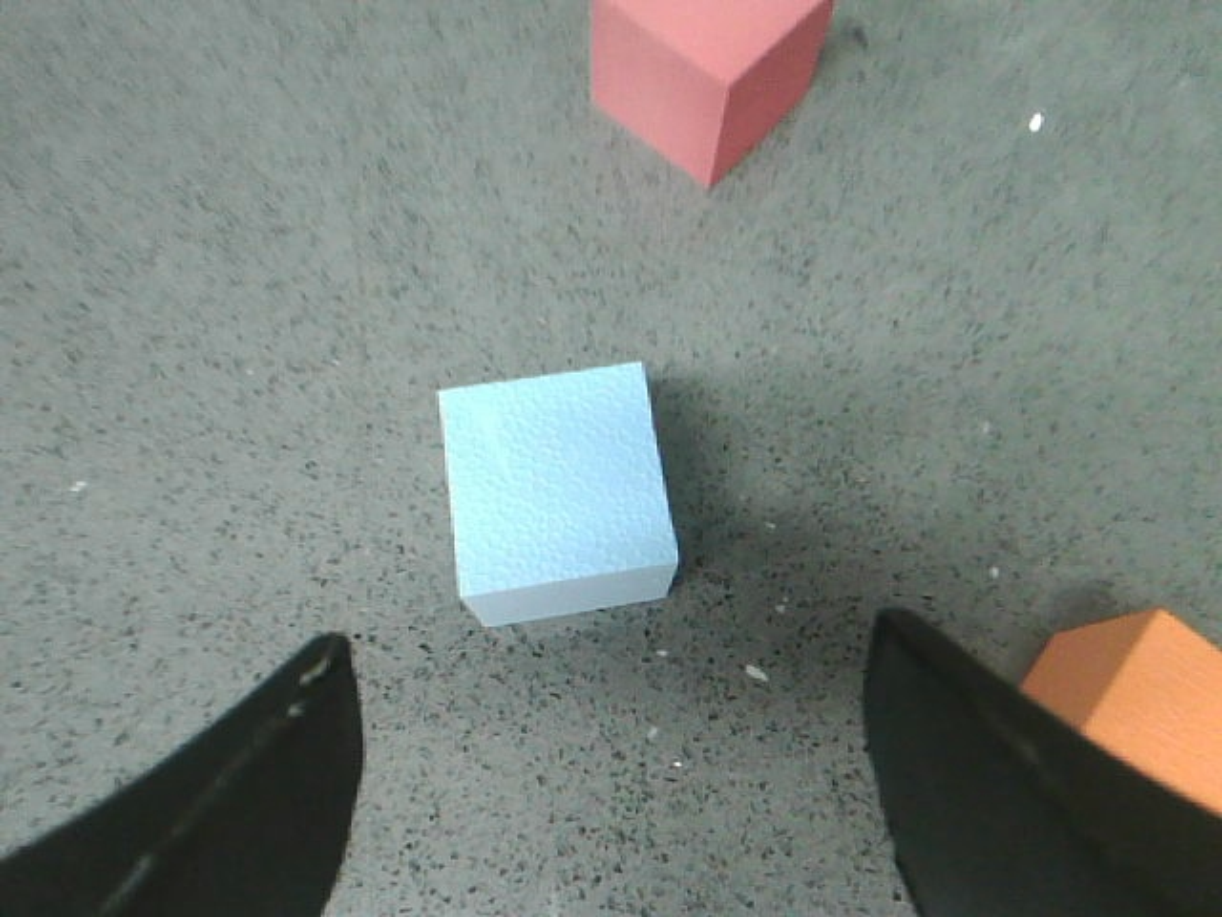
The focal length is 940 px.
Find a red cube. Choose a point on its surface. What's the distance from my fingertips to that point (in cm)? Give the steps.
Where the fingertips would meet: pixel (629, 694), depth ~ 11.7 cm
Red cube: pixel (705, 73), depth ~ 31.0 cm
Forward = object depth - fingertip depth = 31.0 - 11.7 = 19.3 cm
Right of the fingertips ~ 3.0 cm
Down from the fingertips ~ -15.1 cm
Distance = sqrt(forward**2 + right**2 + down**2) = sqrt(19.3**2 + 3.0**2 + (-15.1)**2) = 24.7 cm
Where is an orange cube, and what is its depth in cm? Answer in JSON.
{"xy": [1127, 705], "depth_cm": 23.9}
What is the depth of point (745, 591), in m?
0.31
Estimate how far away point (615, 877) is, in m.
0.28
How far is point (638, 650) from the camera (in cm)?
30.6
